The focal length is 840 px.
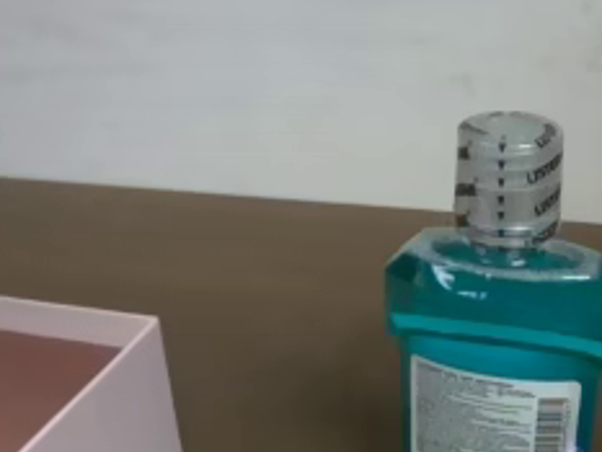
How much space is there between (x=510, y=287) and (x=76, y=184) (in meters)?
0.527

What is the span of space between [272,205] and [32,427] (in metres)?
0.321

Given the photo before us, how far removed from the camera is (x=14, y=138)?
71.9 centimetres

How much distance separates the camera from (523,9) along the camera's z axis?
1.821ft

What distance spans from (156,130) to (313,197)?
0.126m

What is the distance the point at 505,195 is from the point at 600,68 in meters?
0.361

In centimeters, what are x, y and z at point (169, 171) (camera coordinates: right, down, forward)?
(-9.6, -4.0, 69.1)

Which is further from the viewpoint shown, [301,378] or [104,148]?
[104,148]

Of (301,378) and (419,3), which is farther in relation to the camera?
(419,3)

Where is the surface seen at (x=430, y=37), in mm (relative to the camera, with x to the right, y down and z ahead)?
(90, -129, 583)

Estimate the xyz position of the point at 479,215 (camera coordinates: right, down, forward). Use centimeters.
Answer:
(5.3, -0.3, 24.6)

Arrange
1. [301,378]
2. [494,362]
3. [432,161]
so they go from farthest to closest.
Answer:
[432,161] > [301,378] > [494,362]

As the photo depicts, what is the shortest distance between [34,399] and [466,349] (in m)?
0.186

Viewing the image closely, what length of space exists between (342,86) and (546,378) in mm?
394

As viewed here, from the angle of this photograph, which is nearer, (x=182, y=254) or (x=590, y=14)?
(x=590, y=14)

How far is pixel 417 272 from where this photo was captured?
0.859 feet

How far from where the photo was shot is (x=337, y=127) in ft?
2.073

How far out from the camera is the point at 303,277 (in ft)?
1.806

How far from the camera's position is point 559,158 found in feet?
0.785

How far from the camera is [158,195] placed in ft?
2.258

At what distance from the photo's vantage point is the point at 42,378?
0.353 m

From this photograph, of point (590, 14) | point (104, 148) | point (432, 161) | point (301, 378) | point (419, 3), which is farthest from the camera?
point (104, 148)

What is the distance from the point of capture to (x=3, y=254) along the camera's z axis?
0.604 metres
